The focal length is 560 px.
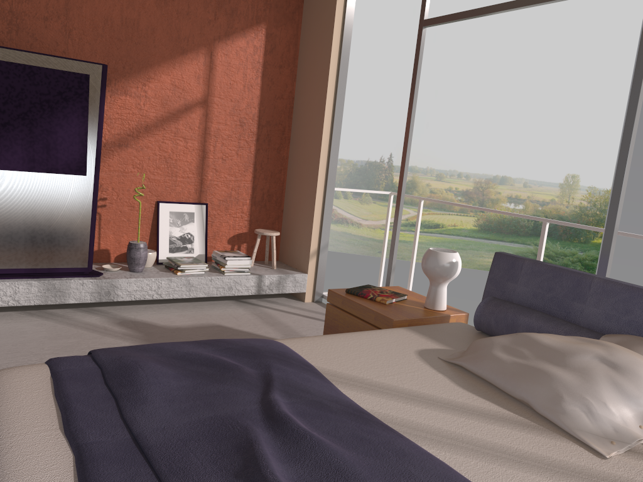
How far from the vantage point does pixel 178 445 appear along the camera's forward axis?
140 centimetres

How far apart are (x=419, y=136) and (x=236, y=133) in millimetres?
17055

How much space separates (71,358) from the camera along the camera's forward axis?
192 centimetres

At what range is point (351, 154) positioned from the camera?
21709mm

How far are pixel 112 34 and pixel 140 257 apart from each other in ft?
5.87

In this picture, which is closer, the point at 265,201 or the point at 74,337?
the point at 74,337

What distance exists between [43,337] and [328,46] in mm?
3263

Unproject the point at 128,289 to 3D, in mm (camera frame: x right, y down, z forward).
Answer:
(-1489, 375, 4296)

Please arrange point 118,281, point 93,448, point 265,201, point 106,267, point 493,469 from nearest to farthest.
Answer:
point 93,448, point 493,469, point 118,281, point 106,267, point 265,201

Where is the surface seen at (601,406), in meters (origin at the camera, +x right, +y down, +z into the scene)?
(0.90, 0.53, 1.80)

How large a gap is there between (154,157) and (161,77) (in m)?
0.68

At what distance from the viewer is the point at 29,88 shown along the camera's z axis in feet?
12.6

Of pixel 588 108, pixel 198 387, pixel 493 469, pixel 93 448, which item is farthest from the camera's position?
pixel 588 108

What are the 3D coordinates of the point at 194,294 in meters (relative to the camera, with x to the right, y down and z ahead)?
(-1.05, 0.44, 4.59)

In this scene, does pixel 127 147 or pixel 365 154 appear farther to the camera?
pixel 365 154

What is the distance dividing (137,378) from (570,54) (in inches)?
869

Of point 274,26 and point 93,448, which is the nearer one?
point 93,448

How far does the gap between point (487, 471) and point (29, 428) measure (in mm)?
1224

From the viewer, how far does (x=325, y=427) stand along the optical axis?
1583 millimetres

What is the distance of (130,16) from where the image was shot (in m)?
4.48

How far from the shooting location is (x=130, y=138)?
4.66 m

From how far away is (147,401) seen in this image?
5.28ft

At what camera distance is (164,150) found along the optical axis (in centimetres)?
482
